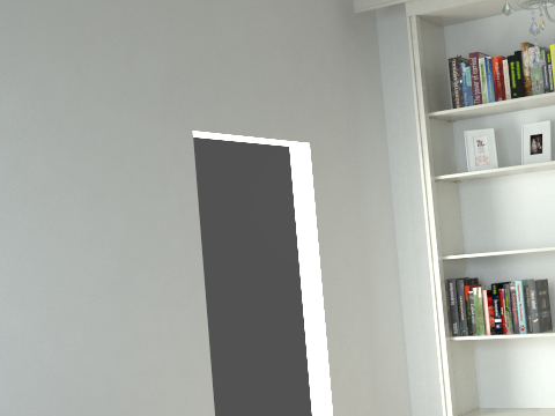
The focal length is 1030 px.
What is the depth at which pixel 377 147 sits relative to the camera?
5.60 metres

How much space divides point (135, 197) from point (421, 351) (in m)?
2.26

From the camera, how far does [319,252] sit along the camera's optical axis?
197 inches

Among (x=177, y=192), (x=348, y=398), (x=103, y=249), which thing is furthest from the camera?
(x=348, y=398)

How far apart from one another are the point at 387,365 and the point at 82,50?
253 centimetres

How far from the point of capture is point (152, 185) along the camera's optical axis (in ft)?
13.3

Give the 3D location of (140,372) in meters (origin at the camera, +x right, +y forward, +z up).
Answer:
(-0.51, 3.88, -0.62)

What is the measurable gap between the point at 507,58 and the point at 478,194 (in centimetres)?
74

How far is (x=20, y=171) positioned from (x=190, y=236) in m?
0.90

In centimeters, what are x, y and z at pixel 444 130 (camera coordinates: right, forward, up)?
(88, 539, 41)

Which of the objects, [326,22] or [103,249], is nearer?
[103,249]

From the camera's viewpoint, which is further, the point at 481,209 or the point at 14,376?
the point at 481,209

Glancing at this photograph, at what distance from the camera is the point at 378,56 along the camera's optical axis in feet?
18.8

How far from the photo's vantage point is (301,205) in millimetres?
5054

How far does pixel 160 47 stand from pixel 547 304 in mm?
2299

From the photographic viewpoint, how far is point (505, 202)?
17.4ft

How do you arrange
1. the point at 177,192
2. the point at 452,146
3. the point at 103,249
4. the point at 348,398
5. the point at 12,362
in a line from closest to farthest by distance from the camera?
the point at 12,362, the point at 103,249, the point at 177,192, the point at 348,398, the point at 452,146

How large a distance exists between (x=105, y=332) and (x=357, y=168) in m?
2.06

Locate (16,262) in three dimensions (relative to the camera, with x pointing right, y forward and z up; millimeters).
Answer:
(-864, 3448, -182)

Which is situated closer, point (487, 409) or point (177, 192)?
point (177, 192)

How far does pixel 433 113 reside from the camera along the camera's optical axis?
204 inches

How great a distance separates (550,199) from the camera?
5.17 m

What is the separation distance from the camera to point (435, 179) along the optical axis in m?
5.19
